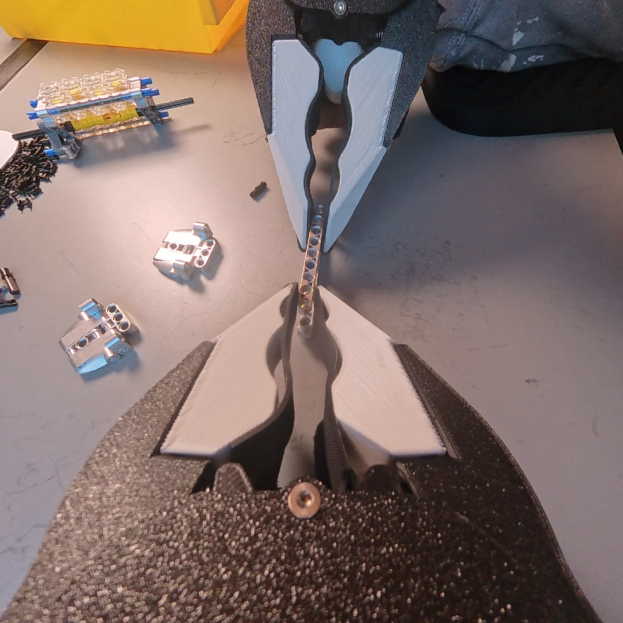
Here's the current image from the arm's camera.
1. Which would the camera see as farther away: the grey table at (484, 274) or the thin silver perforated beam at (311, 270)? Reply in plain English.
Measured from the camera, the farther of the grey table at (484, 274) and the thin silver perforated beam at (311, 270) is the grey table.
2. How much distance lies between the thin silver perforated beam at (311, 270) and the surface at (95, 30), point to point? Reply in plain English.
Going straight from the thin silver perforated beam at (311, 270) to the surface at (95, 30) covers 40.1 cm.
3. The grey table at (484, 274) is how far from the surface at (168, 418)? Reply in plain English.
The distance separating the surface at (168, 418) and the grey table at (484, 274) is roughly 19.6 cm.
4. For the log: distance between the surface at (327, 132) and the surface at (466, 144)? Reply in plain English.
The surface at (327, 132) and the surface at (466, 144) sit about 11.7 cm from each other.
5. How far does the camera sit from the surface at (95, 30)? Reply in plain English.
Looking through the camera, the surface at (95, 30) is about 31.8 cm away.
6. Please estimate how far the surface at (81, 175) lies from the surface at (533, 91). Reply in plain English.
Between the surface at (81, 175) and the surface at (533, 91), the distance is 37.7 cm.
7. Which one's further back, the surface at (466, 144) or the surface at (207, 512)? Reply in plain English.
Of the surface at (466, 144) and the surface at (207, 512), the more remote from the camera is the surface at (466, 144).
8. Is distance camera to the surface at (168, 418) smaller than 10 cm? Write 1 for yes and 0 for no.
1
